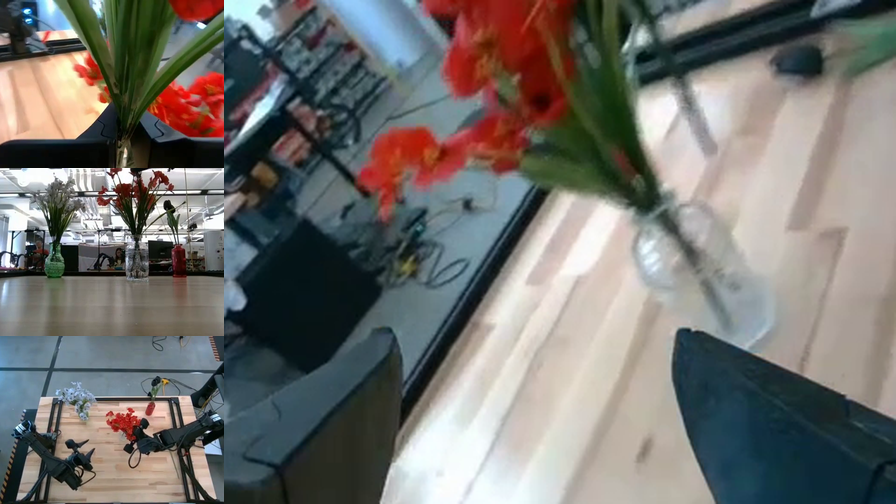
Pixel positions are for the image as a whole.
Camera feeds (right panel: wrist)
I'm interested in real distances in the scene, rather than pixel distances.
Point <774, 400> from point <336, 391>, distance? A rough figure will do. Answer: Roughly 2 in.
Point <336, 391> is it farther from camera than point <243, 344>? (yes/no) Answer: No.
how far is it point <480, 412> to point <365, 470>
A rough figure will do. Answer: approx 18 in
Let me check the distance from point <733, 275> to point <869, 136>. A rough figure will do. Answer: Around 8 in.
What's the camera depth reading for point <869, 136>? A rough figure will do. Answer: Somewhere near 19 in.
Find the depth of point <774, 400>. A rough figure will do. Answer: Close to 3 in.
Depth estimate for point <733, 275>, please. A rough figure will do. Answer: 15 in.
